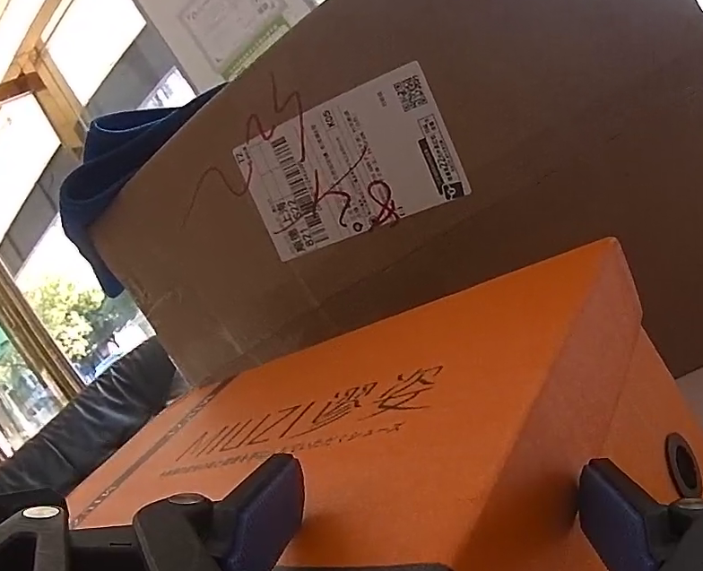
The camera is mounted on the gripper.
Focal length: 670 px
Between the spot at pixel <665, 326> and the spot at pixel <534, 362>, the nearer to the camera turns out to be the spot at pixel <534, 362>.
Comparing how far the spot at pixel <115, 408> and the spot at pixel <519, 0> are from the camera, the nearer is the spot at pixel <519, 0>.
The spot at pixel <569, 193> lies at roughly 322 mm from the camera.
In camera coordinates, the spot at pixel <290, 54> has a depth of 350 mm.
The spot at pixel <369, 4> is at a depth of 320 mm.
